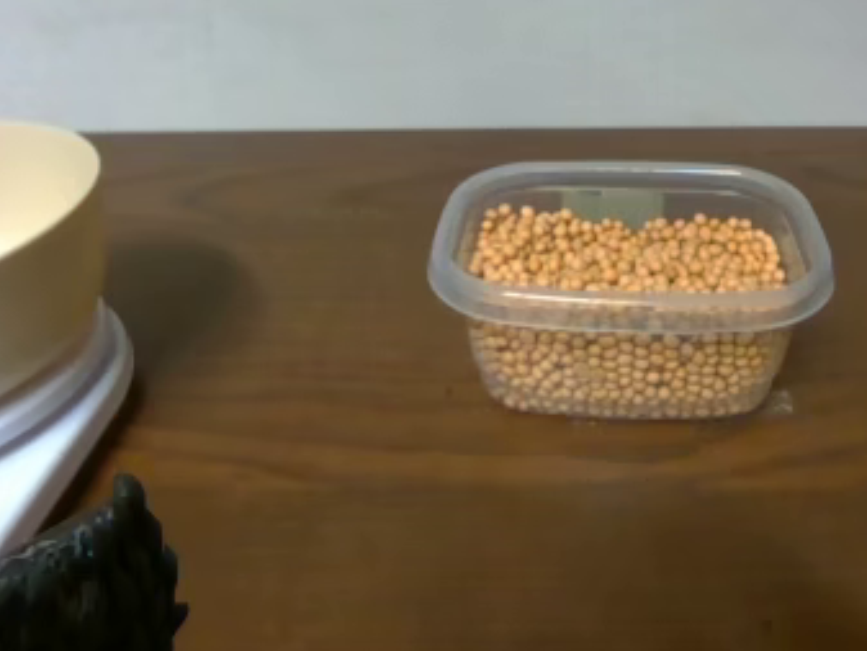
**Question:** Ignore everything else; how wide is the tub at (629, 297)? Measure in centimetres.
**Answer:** To fit around the tub at (629, 297), the fingers should spread 15.0 centimetres.

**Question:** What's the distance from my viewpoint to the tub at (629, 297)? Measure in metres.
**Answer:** Looking through the camera, the tub at (629, 297) is about 0.302 metres away.

